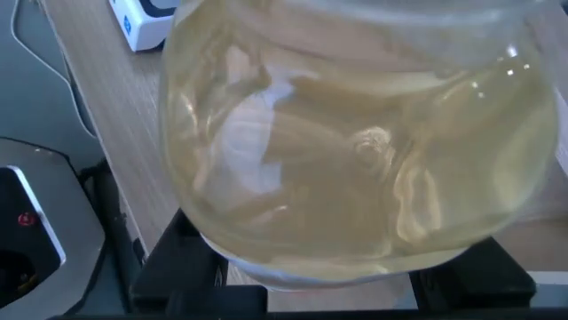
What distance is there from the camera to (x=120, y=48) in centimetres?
35.4

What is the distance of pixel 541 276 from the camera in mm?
324

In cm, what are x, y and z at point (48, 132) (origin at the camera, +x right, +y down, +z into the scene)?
(-71.5, -7.9, 88.3)

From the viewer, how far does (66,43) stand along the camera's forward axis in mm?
328

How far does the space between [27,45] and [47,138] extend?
13.00 inches

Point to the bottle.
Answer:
(356,133)

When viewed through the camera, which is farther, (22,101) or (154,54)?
(22,101)

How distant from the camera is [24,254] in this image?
0.659 metres

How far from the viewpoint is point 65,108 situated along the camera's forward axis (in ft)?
3.043

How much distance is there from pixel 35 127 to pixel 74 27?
0.735m

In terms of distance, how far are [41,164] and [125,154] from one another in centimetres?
62.7

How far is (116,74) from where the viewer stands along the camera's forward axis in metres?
0.342

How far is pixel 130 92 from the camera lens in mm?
343

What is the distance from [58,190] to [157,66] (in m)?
0.599

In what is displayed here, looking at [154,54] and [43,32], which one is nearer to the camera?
[154,54]

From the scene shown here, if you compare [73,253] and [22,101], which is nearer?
[73,253]

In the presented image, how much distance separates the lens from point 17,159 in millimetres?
711

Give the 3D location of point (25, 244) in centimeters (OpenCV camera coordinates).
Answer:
(-59.1, 19.5, 66.6)
